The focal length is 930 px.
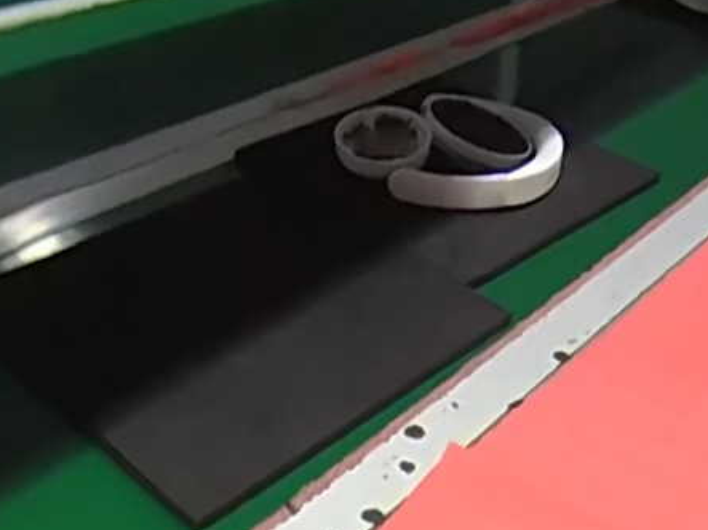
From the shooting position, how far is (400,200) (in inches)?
27.52

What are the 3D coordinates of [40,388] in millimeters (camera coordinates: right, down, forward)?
(-189, 75, 576)

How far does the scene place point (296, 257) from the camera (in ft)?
2.21

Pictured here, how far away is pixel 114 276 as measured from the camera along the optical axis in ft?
2.11

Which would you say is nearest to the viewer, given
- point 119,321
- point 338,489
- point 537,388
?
point 338,489

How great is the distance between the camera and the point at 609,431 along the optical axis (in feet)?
1.73

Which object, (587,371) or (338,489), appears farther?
(587,371)

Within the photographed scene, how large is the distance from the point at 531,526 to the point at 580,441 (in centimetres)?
7.5

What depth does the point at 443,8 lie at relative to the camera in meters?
1.49

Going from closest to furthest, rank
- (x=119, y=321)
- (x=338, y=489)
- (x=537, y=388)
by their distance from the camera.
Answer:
(x=338, y=489) < (x=537, y=388) < (x=119, y=321)

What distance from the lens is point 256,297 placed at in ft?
2.16

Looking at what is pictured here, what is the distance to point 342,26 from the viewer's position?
47.08 inches

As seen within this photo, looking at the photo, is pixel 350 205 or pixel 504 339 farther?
pixel 350 205

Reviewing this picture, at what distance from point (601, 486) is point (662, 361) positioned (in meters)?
0.12

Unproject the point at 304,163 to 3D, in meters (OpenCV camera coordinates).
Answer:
(-0.038, -0.078, 0.722)

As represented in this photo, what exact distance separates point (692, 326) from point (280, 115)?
1.579ft

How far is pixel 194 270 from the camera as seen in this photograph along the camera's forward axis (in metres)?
0.66

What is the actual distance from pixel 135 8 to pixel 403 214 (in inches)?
20.82

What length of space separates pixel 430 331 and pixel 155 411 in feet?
0.60

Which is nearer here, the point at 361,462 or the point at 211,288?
the point at 361,462

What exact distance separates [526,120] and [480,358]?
0.896 feet

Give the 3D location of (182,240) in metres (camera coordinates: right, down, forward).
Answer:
(-0.121, -0.017, 0.670)

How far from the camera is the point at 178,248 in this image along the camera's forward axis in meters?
0.67
